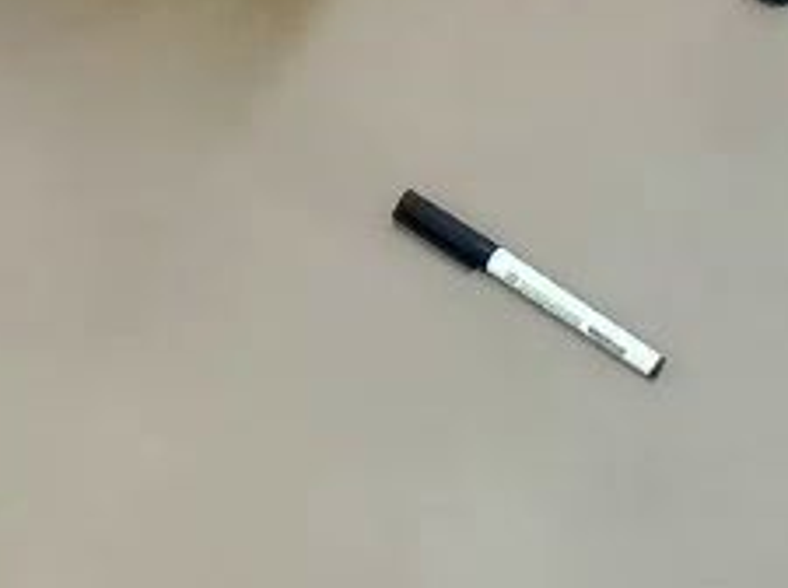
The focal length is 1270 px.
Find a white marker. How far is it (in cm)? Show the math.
Location: (474, 250)
Edge pixels: (402, 202), (655, 371)
Apparent size = sqrt((655 - 402)**2 + (371 - 202)**2) = 304 px
True size ~ 13.4 cm
Depth = focal length * true size / apparent size = 1270 * 13.4 / 304 = 56.0 cm
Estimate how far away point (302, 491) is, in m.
0.53
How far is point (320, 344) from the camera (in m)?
0.55
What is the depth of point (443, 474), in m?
0.52
